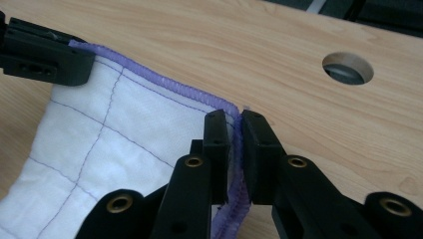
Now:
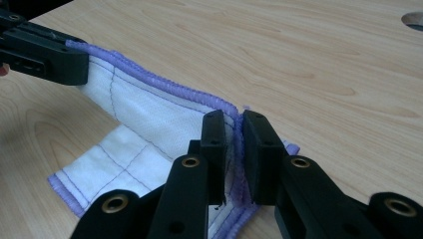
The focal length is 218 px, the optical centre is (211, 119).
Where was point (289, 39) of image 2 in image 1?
hidden
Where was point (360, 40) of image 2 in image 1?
[277, 99]
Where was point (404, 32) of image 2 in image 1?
[325, 85]
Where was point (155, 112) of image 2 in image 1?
moved
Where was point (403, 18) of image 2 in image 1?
[325, 60]
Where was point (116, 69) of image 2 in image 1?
moved
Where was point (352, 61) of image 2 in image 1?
hidden
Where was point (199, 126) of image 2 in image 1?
moved
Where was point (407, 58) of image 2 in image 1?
[327, 128]
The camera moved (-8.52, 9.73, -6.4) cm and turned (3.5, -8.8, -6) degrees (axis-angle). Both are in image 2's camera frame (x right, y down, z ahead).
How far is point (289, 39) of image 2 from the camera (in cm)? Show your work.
Match in image 1: hidden, so can't triangulate
Depth by eye ≈ 27.6 cm
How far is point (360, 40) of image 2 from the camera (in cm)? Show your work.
Match in image 1: (277, 99)
Lens distortion: small
With the camera's turn undone = (277, 99) rotated by (-3.5, 8.8, 6) degrees = (317, 121)
Parallax in y = 121 - 40 = 81 px
Pixels from centre = 121 - 119 = 2 px
Depth = (focal length · move down - pixels from centre · move ahead) / parallax = (218 · 9.73 - 2 · (-6.4)) / 81 = (2121.14 - (-12.8)) / 81 = 2133.94 / 81 = 26.3 cm
